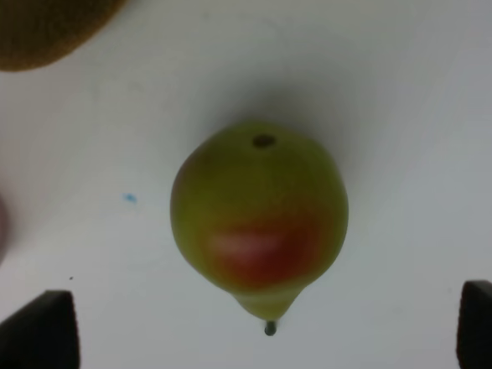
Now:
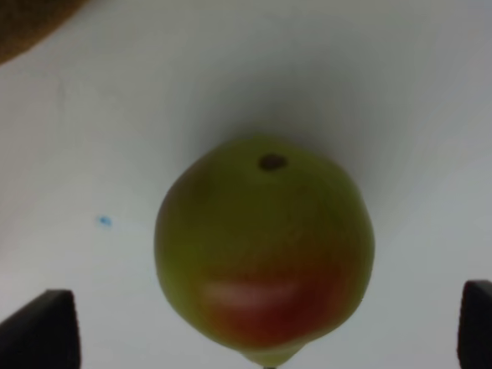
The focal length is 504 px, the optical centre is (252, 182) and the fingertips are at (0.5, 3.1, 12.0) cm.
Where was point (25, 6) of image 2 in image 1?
[70, 17]
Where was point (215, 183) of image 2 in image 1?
[217, 156]
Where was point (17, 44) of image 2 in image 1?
[63, 48]
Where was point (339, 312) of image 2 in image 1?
[318, 260]
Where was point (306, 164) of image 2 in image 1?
[291, 143]
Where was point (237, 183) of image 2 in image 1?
[234, 156]
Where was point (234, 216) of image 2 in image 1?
[231, 182]
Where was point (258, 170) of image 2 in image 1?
[252, 147]
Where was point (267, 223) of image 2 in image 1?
[258, 188]
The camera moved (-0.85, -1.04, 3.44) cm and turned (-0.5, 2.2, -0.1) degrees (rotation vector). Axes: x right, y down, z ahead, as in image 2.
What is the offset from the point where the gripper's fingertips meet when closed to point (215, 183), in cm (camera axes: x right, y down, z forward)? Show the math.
Match in image 1: (217, 156)
Lens distortion: small
Corrected for the turn = (217, 156) rotated by (0.5, -2.2, 0.1) degrees = (198, 151)
Shift in y = 151 - 183 = -32 px
Pixels from centre = 151 - 182 = -31 px
Depth = (focal length * move down - pixels from centre * move ahead) / shift = (504 * (-1.04) - (-31) * 3.44) / (-32) = (-524.16 - (-106.64)) / (-32) = -417.52 / (-32) = 13.0 cm
Right of the camera = (x - centre x) * depth / focal length = (215 - 252) * 13.0 / 504 = -1.0 cm
Down from the camera = (y - centre y) * depth / focal length = (183 - 182) * 13.0 / 504 = 0.0 cm
Offset = (right, down, depth) - fingertips = (-1.0, 0.0, 13.0) - (0.5, 3.1, 12.0) = (-1.5, -3.1, 1.0) cm
If I closed now, would that point be between the fingertips? no
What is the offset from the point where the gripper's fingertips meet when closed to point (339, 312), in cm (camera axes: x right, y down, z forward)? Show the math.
Match in image 1: (318, 260)
Lens distortion: small
Corrected for the turn = (318, 260) rotated by (0.5, -2.2, 0.1) degrees = (298, 255)
Shift in y = 255 - 312 = -57 px
Pixels from centre = 255 - 182 = 73 px
Depth = (focal length * move down - pixels from centre * move ahead) / shift = (504 * (-1.04) - 73 * 3.44) / (-57) = (-524.16 - 251.12) / (-57) = -775.28 / (-57) = 13.6 cm
Right of the camera = (x - centre x) * depth / focal length = (339 - 252) * 13.6 / 504 = 2.3 cm
Down from the camera = (y - centre y) * depth / focal length = (312 - 182) * 13.6 / 504 = 3.5 cm
Offset = (right, down, depth) - fingertips = (2.3, 3.5, 13.6) - (0.5, 3.1, 12.0) = (1.8, 0.4, 1.6) cm
If I closed now, would that point be between the fingertips? maybe
